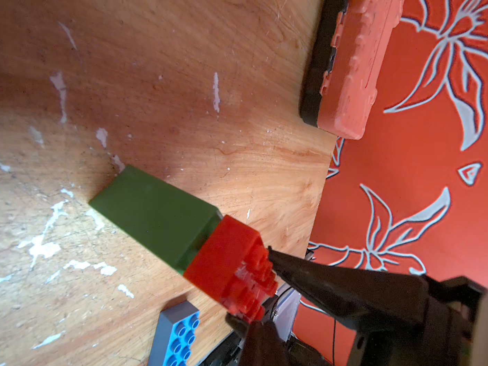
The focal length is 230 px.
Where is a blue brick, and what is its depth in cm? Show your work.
Location: (180, 318)
Opposite edges: (153, 340), (190, 349)
Span in pixels = √((190 − 153)² + (349 − 340)²) = 38 px
Physical span ≈ 3.6 cm
Depth = focal length × physical span / span in pixels = 230 × 3.6 / 38 = 21.8 cm
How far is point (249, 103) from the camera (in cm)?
22.1
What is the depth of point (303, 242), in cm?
52.4
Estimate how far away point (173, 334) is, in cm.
20.3
